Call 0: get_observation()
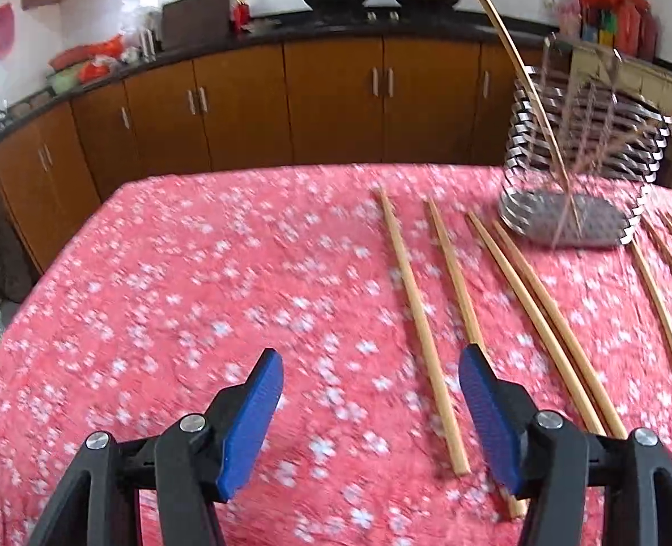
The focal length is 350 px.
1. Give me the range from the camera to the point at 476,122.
roughly 48.4 inches
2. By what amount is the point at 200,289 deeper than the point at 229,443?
roughly 6.5 inches
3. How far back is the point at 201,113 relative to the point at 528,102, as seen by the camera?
roughly 41.7 inches
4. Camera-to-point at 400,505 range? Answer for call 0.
roughly 4.9 inches
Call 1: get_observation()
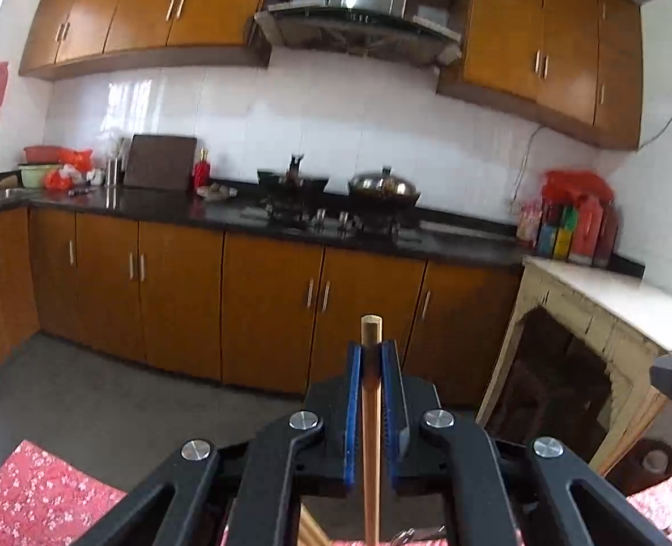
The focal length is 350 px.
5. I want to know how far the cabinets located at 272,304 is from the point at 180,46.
roughly 47.0 inches
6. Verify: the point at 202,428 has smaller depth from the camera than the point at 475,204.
yes
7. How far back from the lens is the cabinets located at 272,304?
roughly 50.9 inches
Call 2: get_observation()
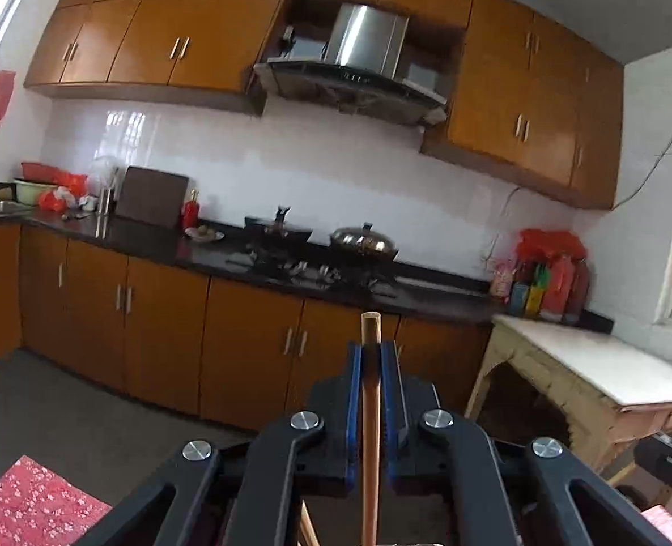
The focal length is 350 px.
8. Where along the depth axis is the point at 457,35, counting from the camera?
roughly 54.1 inches
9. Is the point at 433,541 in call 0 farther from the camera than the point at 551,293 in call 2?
no
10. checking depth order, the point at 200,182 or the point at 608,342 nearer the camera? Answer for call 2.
the point at 608,342
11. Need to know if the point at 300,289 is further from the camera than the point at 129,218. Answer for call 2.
no
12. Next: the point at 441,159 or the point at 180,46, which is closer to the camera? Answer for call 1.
the point at 180,46
